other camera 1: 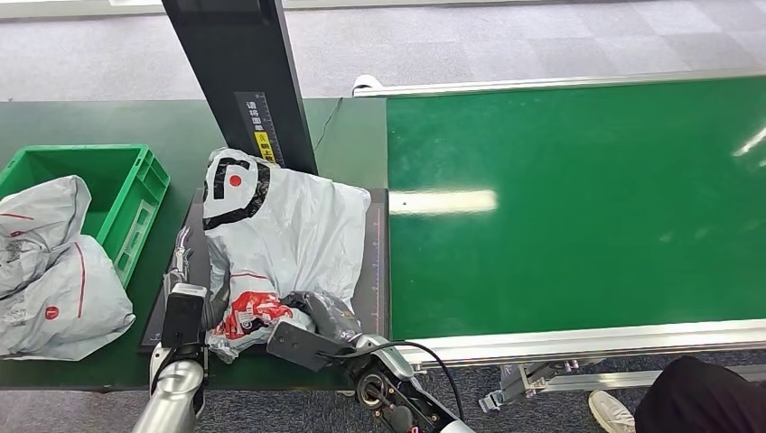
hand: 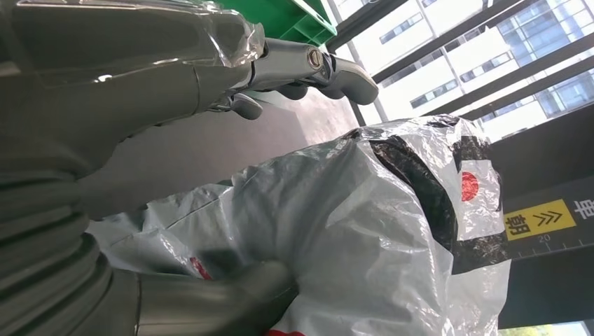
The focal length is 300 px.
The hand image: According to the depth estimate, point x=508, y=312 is 22.5 centimeters from the camera.
